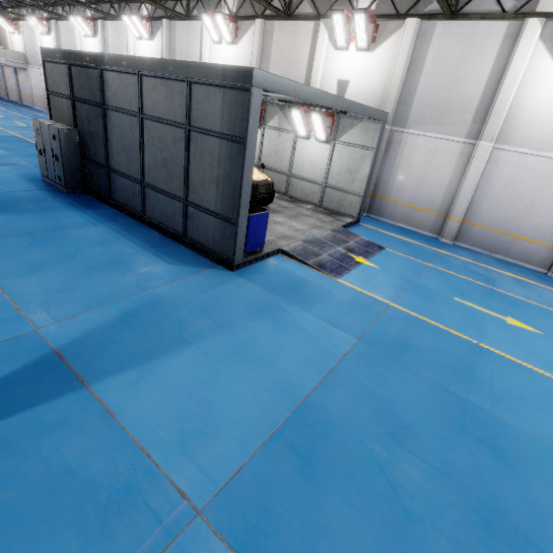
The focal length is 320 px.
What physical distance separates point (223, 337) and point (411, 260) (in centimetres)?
770

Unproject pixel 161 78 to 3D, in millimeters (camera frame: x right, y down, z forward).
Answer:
(-2876, -4970, 7757)

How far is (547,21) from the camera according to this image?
9.72m

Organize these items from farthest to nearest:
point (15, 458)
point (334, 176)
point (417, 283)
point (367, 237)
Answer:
1. point (334, 176)
2. point (367, 237)
3. point (417, 283)
4. point (15, 458)

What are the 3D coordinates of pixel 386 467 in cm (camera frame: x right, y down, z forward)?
(141, 242, 409)

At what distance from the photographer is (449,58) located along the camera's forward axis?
11561 mm

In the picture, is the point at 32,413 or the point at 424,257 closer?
the point at 32,413

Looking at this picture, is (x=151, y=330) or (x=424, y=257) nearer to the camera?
(x=151, y=330)

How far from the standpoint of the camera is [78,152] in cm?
1119

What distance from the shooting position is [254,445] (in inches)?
162

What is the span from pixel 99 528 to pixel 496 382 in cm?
635

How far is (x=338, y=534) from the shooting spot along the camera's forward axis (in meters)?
3.38

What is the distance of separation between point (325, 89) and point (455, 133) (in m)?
6.42

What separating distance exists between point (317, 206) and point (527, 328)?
9349 mm

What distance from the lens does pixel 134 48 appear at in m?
22.3

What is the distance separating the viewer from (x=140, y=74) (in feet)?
26.7

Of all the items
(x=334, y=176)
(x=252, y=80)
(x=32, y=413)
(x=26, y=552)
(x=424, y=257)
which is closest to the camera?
(x=26, y=552)

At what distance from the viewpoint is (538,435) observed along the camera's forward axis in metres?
4.88

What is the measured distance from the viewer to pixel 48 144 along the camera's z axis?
1117 centimetres

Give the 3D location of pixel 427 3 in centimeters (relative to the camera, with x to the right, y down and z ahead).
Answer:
(582, -1054, 1150)

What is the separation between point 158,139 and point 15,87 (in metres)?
43.7

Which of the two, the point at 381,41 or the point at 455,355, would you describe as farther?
the point at 381,41

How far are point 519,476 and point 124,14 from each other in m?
28.5
